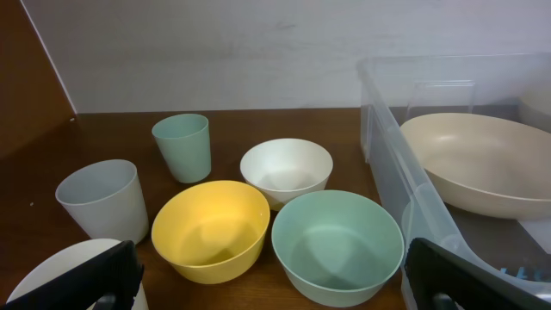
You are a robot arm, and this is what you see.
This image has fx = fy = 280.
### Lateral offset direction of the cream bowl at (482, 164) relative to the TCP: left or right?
right

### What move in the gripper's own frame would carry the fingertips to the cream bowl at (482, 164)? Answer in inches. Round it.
right by 12 inches; down by 5 inches; forward by 11 inches

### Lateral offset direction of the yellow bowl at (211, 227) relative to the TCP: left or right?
left

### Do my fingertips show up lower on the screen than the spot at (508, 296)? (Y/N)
N

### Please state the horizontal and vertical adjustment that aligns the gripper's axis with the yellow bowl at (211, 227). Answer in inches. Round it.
left by 3 inches; down by 5 inches

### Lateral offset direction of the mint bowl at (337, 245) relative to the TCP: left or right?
right

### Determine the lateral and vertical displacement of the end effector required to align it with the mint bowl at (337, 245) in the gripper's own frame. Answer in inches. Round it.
right by 3 inches; down by 6 inches

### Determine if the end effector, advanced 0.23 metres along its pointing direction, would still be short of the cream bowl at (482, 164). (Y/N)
Y

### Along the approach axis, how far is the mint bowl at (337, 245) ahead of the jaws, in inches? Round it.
6 inches

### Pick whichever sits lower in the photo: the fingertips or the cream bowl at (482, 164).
the fingertips

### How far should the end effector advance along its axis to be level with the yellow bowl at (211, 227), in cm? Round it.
17 centimetres

